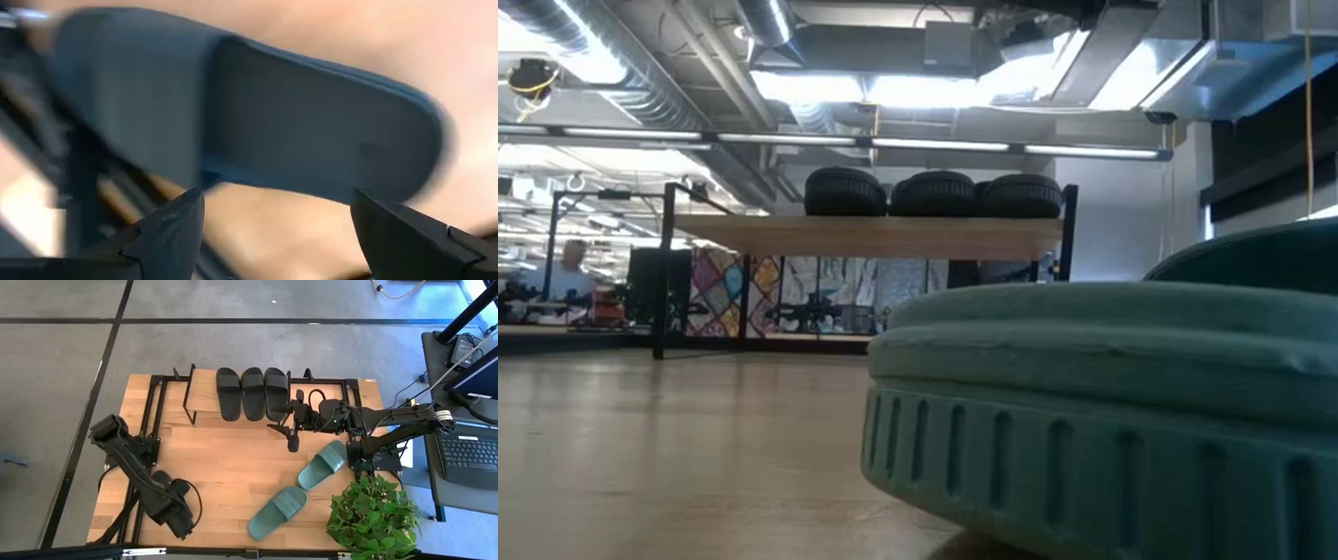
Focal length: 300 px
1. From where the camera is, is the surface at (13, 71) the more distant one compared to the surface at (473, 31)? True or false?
true
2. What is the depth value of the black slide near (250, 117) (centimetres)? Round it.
17
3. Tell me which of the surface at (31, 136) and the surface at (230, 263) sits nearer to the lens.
surface at (31, 136)
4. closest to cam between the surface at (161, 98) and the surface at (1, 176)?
surface at (161, 98)
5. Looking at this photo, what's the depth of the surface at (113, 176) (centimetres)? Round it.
22
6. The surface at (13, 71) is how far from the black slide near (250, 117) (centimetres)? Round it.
17
